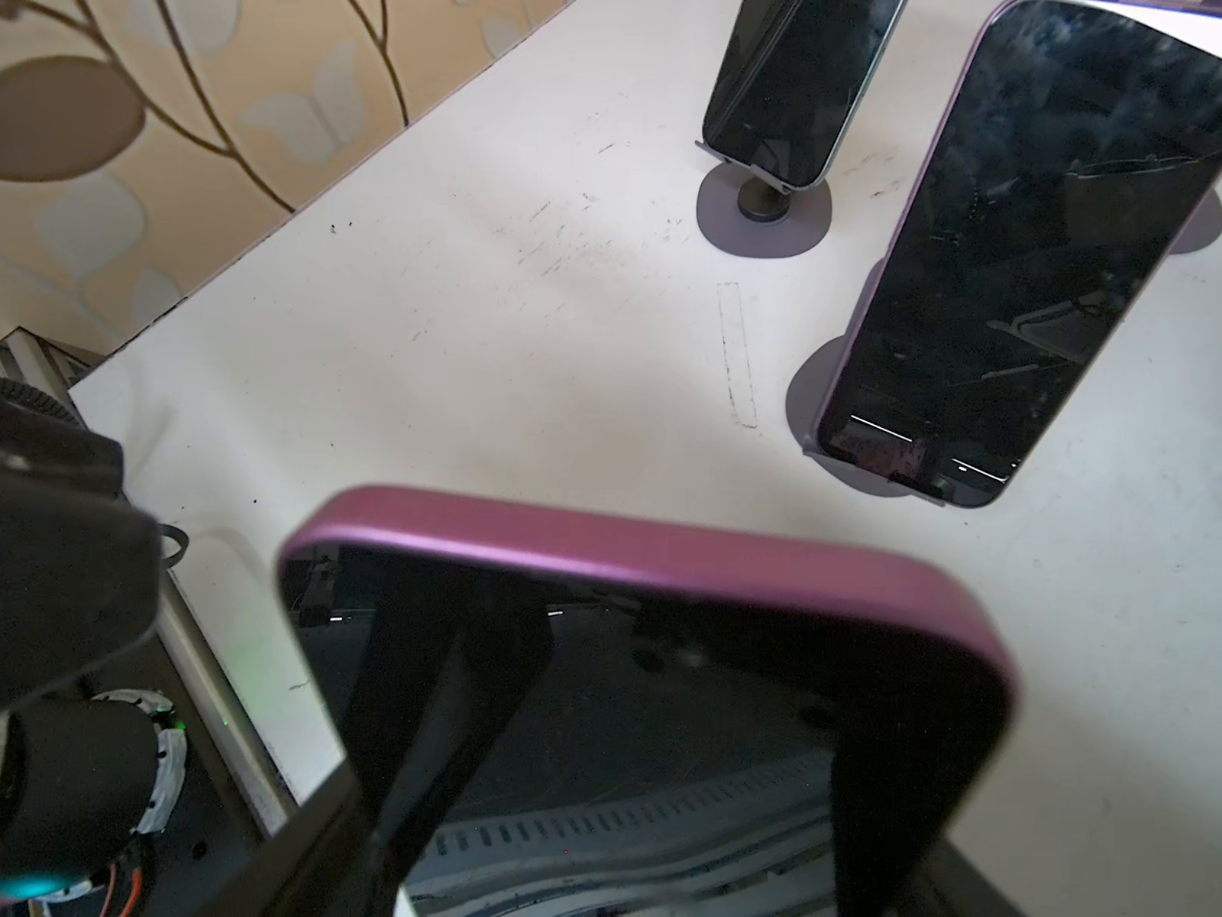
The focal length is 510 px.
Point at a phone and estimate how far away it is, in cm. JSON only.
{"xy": [1110, 103], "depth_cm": 14.2}
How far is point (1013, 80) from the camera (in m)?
0.149
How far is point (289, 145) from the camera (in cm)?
41.5
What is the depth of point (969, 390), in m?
0.187
